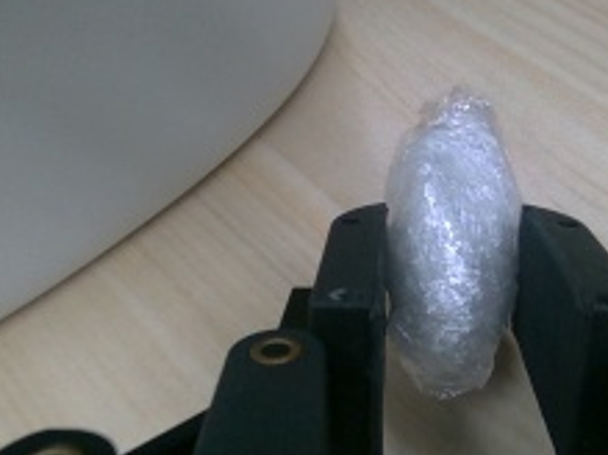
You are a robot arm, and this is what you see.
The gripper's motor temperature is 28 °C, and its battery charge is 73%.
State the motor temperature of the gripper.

The gripper's motor temperature is 28 °C.

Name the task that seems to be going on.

Picking up or moving a plastic-wrapped item

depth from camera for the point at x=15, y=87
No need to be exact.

10 centimetres

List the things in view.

Black gripper, shiny plastic-wrapped bundle, light wood-grain surface, large grey curved object

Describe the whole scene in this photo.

A black two-fingered gripper holds an oblong bundle that looks wrapped in shiny, clear plastic film. Below it is a light surface with a wood grain. A large, smooth grey shape with a curved edge fills the upper left.

